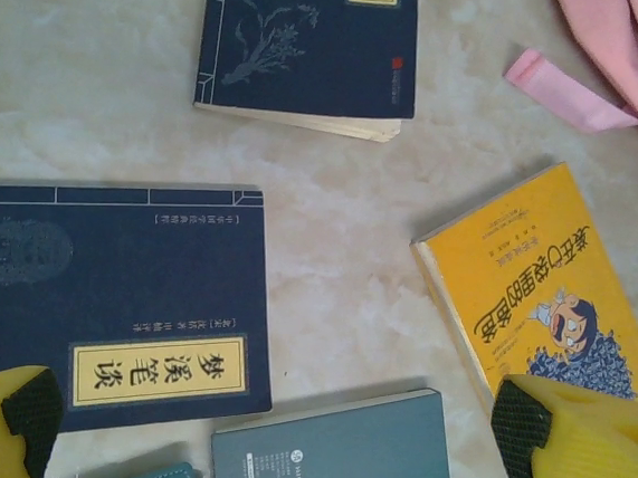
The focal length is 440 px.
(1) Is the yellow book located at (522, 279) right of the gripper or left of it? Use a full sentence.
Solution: Relative to the end effector, the yellow book located at (522, 279) falls on the right.
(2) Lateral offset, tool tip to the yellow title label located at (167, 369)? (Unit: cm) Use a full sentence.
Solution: Taken left-right from the claw, the yellow title label located at (167, 369) is located 6.0 centimetres left.
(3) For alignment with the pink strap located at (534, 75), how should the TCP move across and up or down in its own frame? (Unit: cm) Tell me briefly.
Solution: Move 19.5 centimetres right and 3.4 centimetres up.
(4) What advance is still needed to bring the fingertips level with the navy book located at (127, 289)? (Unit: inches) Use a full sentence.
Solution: The remaining forward travel before the fingers are even with the navy book located at (127, 289) is 5.3 inches.
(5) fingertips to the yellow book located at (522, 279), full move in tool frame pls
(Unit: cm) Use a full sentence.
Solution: Move the gripper 17.0 centimetres right, 9.0 centimetres down and 18.9 centimetres forward.
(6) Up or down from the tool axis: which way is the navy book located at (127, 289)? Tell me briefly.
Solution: You'd move down.
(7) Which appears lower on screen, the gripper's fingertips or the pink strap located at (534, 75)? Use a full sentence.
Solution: In the 2D image, the gripper's fingertips appear lower than the pink strap located at (534, 75).
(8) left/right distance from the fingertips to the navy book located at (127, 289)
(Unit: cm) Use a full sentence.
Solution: I need to move sideways to line up with the navy book located at (127, 289), and the move is 8.2 centimetres left.
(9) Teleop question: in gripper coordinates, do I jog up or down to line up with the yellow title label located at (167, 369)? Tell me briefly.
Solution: Move down.
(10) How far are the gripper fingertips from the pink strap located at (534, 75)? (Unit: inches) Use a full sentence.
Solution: The separation between the fingertips and the pink strap located at (534, 75) measures 13.5 inches.
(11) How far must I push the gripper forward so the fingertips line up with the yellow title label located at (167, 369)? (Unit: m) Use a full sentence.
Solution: Along where the gripper points, the separation between its tips and the yellow title label located at (167, 369) is 0.115 metres.
